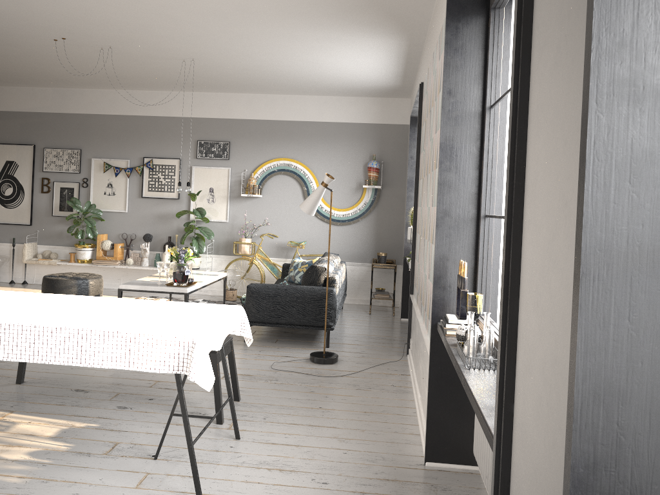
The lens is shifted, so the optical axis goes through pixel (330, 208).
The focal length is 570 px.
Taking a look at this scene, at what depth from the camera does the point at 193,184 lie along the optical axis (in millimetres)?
8465

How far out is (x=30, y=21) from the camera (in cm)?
534

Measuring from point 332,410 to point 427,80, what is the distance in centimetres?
279

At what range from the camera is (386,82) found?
724 centimetres

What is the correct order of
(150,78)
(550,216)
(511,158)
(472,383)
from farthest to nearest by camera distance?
1. (150,78)
2. (472,383)
3. (511,158)
4. (550,216)

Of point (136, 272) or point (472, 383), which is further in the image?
point (136, 272)

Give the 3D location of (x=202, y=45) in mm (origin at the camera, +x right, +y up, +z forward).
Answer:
(-1321, 1684, 5889)

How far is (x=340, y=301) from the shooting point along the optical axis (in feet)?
21.6

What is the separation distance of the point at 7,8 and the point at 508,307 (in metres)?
5.24

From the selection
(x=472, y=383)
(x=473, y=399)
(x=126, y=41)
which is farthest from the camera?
(x=126, y=41)

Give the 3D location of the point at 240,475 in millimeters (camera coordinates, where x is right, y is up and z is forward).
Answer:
(-460, -1376, 2941)

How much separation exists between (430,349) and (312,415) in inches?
44.4

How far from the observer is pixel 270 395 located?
4.18 metres

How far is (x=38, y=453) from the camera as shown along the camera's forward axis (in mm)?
3079

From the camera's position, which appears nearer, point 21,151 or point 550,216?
point 550,216

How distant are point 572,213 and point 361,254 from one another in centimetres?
728

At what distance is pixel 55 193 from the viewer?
8668 millimetres

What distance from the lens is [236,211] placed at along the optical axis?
844 cm

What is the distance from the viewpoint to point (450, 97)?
3.14 meters

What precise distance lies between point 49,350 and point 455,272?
6.85ft

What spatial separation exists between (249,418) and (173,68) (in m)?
4.73

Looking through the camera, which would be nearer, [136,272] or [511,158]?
[511,158]

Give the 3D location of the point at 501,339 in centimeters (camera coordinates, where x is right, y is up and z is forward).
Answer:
(42, -32, 138)
